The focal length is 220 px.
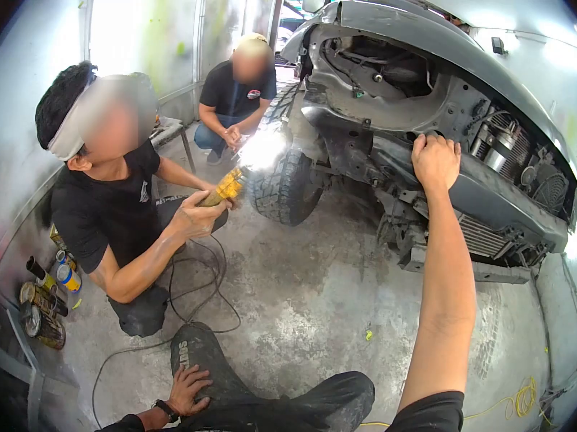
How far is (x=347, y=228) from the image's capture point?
1.256 meters

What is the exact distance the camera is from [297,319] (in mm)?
851

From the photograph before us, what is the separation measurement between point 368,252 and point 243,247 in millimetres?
673

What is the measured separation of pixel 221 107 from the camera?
4.154ft

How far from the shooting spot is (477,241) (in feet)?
1.466

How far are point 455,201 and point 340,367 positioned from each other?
733mm

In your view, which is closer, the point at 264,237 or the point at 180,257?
the point at 180,257

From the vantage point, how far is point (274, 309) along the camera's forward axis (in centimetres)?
87.7

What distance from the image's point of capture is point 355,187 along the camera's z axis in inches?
40.97

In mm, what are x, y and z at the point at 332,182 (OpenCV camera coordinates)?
(218, -166, 1089)

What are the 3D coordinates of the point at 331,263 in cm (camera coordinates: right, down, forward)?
(21.8, 24.2, 108.8)

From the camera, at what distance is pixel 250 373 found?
65.8cm

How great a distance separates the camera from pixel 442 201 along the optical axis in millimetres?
293

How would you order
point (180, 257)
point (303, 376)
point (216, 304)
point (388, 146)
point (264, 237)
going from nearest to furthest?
point (388, 146), point (303, 376), point (216, 304), point (180, 257), point (264, 237)

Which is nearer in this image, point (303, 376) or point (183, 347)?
point (183, 347)

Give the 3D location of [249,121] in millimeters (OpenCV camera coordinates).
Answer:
(-217, -519, 1120)

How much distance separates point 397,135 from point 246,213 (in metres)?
0.936

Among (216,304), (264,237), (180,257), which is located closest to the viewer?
(216,304)

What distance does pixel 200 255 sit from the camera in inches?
39.44

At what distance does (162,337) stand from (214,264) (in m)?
0.427

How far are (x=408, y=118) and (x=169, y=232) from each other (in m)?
0.652

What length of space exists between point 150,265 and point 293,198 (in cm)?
58.5

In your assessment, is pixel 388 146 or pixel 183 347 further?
pixel 183 347
